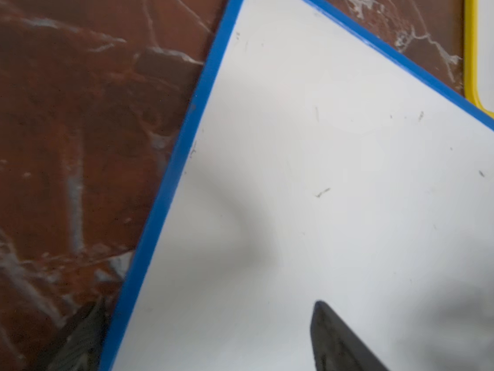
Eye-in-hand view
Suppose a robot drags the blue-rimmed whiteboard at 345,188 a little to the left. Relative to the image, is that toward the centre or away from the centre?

Toward the centre

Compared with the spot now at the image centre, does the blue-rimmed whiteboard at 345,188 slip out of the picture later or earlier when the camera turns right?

Later

